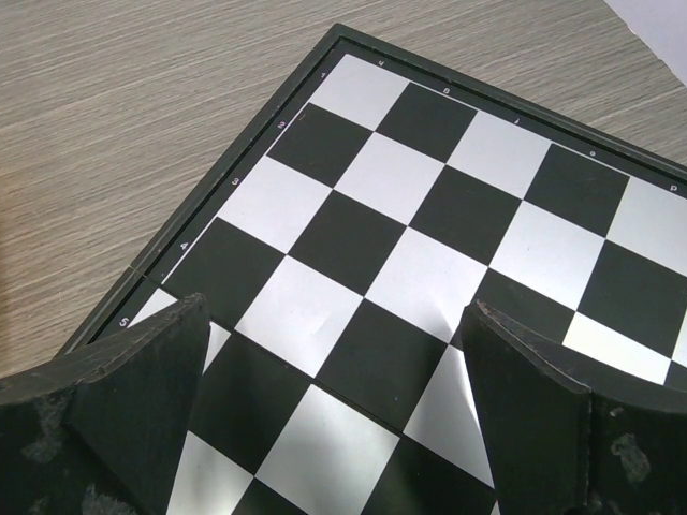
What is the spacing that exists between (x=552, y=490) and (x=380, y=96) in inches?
7.11

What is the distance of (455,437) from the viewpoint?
6.11 inches

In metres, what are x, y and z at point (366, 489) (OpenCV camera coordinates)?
(0.007, 0.075, 0.149)

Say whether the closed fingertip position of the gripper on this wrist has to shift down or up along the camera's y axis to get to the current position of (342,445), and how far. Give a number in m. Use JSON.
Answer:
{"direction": "down", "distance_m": 0.046}

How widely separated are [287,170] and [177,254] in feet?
0.19

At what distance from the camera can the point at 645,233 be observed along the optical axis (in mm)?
186

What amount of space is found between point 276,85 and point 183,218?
10.2cm

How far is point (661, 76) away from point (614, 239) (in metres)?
0.13

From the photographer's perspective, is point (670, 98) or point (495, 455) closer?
point (495, 455)

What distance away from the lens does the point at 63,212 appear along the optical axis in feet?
0.73

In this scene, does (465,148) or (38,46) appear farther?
(38,46)

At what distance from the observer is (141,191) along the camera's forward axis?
8.87 inches

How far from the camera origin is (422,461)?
0.499 feet

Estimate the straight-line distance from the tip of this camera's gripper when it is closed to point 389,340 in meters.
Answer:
0.03

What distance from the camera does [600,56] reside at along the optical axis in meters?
0.26

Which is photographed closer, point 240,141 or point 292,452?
point 292,452

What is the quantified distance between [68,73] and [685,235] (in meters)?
0.32

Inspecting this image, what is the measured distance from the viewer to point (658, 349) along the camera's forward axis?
16.6 centimetres

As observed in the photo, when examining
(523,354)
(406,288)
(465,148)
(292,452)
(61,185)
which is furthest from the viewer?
(61,185)

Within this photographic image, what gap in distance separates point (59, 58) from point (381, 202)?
21.4cm

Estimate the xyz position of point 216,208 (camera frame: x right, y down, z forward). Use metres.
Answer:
(-0.053, -0.021, 0.195)

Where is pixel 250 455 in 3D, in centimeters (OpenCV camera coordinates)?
(-3.1, 6.6, 15.5)

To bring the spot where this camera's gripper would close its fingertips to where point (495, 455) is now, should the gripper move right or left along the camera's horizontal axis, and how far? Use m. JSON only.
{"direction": "right", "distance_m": 0.042}

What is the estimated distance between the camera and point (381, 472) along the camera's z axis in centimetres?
15.1

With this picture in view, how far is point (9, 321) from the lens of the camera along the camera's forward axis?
0.654 feet

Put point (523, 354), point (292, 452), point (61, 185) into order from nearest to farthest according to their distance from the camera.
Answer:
point (523, 354), point (292, 452), point (61, 185)

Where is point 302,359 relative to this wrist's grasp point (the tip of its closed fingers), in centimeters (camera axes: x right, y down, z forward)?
(-1.2, 2.0, 1.8)
